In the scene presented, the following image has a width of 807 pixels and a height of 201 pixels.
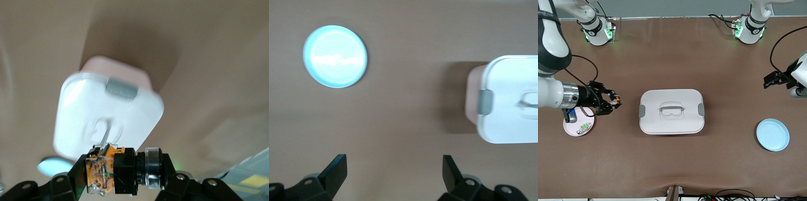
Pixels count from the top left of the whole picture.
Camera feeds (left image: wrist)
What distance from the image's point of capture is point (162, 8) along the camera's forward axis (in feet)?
1.232

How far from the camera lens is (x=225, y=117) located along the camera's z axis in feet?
2.011

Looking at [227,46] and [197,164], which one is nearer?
[227,46]

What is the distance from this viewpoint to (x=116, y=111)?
377mm

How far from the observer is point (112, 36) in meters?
0.418

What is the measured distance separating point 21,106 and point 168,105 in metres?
0.529

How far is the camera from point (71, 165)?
2.770 ft

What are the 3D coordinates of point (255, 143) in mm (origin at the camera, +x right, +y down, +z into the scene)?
(544, 192, 729)

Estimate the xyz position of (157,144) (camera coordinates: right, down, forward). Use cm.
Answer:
(9.9, 19.7, 73.3)

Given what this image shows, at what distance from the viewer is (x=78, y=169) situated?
0.414ft

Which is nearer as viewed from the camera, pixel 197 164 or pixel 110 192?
pixel 110 192

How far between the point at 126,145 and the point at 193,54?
0.322 metres

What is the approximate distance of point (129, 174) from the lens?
0.132m

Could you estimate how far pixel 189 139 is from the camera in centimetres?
70.6

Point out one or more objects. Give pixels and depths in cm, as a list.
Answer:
- box [105, 117]: 39.0 cm
- orange switch [115, 169]: 13.2 cm

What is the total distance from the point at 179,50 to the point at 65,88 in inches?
12.11

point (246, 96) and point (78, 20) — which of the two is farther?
point (246, 96)

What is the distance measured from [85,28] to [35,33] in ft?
0.430
